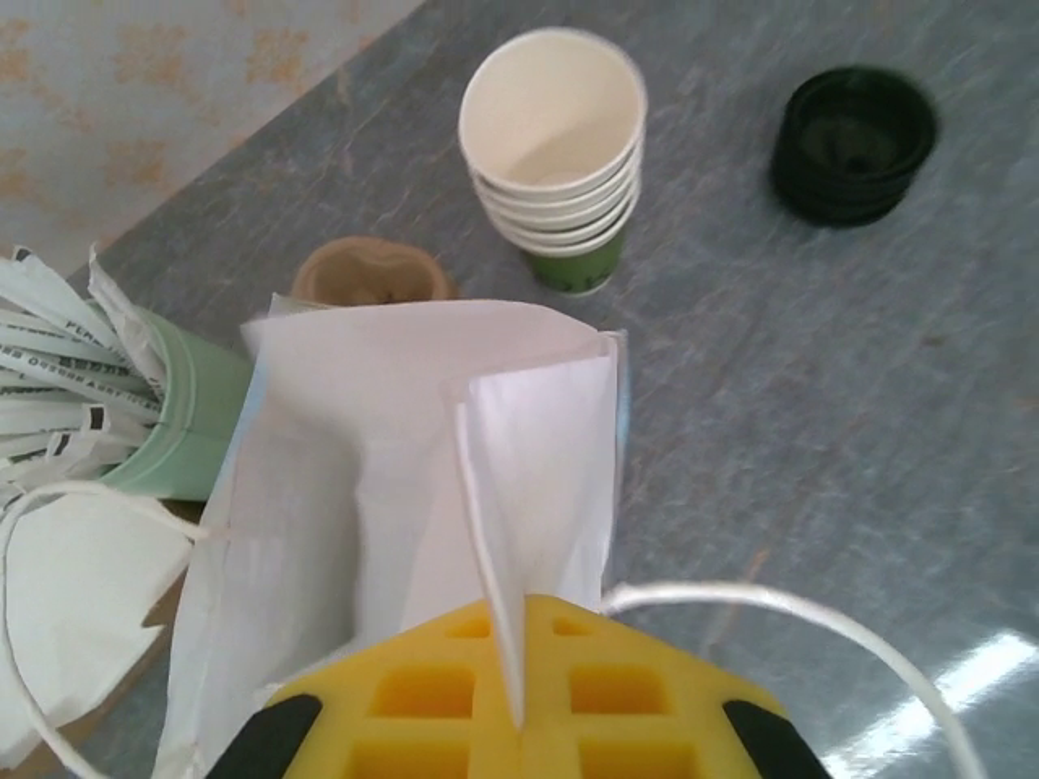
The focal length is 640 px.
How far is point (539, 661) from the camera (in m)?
0.071
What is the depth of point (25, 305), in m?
0.329
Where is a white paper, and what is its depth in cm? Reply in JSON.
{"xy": [91, 567], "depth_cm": 44.0}
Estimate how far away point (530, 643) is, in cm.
7.5
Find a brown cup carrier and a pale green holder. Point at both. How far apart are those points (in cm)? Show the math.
Brown cup carrier: at (354, 271), depth ~ 41.9 cm
Pale green holder: at (174, 463), depth ~ 34.9 cm
Gap in the image plane ~ 14.4 cm
Depth gap = 41.9 - 34.9 = 7.0 cm
Distance = sqrt(gap in the image plane**2 + depth gap**2) = sqrt(14.4**2 + 7.0**2) = 16.0 cm
